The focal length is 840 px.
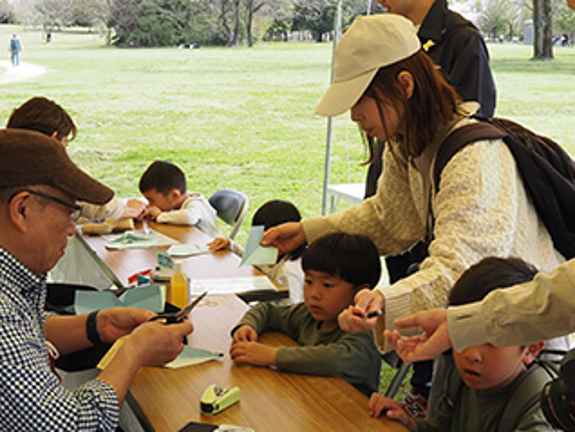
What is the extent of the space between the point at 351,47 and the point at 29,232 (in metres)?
1.02

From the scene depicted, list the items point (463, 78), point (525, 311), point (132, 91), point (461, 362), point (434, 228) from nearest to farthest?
point (525, 311) → point (461, 362) → point (434, 228) → point (463, 78) → point (132, 91)

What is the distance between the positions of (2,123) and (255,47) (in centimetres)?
516

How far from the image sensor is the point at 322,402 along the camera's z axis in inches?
86.0

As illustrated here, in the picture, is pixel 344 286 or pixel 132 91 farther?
pixel 132 91

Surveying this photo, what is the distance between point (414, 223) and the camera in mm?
2899

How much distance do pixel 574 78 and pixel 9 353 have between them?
14.6 metres

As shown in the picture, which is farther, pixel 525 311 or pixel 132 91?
pixel 132 91

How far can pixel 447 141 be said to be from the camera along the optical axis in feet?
7.64

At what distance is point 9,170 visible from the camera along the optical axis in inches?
71.0

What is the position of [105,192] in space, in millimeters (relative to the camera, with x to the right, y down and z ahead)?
(-423, -54, 1985)

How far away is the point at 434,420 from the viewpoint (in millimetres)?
2295

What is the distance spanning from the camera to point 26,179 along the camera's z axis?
1807mm

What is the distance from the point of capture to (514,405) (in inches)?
78.8

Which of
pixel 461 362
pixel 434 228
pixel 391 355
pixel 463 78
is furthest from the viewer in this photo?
pixel 463 78

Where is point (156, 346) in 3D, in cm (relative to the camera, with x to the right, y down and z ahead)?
(-32, 32, 205)

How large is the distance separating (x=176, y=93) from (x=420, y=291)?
1395 centimetres

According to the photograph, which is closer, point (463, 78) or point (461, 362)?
point (461, 362)

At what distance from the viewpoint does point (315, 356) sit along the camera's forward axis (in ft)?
7.85

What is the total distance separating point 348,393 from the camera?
7.41 feet

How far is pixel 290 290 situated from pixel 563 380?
216 cm

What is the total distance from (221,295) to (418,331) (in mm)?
1435

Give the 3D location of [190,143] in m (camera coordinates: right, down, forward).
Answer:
(-1.55, -1.16, 13.66)
